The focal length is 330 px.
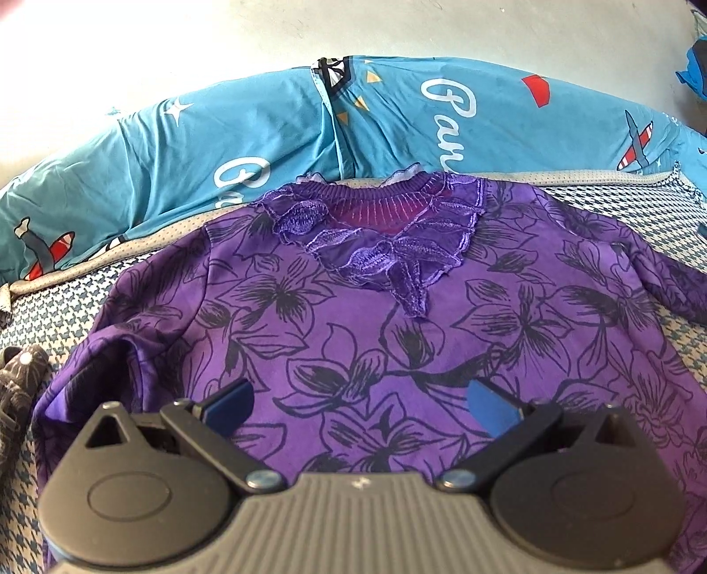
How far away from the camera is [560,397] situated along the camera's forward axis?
20.0 centimetres

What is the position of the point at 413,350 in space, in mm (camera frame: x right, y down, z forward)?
(38, 33, 235)

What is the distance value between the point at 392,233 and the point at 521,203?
0.590 ft

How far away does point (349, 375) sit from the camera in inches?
8.71

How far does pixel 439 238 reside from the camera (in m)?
0.318

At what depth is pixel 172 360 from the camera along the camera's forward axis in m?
0.229

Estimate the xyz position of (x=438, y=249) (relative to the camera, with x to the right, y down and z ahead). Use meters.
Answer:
(0.074, -0.053, 0.308)

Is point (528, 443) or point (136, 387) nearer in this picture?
point (528, 443)

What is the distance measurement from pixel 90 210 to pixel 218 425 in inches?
17.82

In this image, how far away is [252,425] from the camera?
198mm

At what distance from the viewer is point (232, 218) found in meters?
0.323

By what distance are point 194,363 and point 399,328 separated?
0.539 feet

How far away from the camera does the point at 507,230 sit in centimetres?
32.2

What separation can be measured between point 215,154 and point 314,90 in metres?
0.149

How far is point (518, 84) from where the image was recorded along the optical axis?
0.382 metres

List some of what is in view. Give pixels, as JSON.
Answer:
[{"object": "dark patterned cloth", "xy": [18, 380]}]

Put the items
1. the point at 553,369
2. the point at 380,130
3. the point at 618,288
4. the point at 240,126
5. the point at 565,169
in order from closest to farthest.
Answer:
the point at 553,369 < the point at 618,288 < the point at 240,126 < the point at 380,130 < the point at 565,169

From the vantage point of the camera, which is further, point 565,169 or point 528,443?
point 565,169
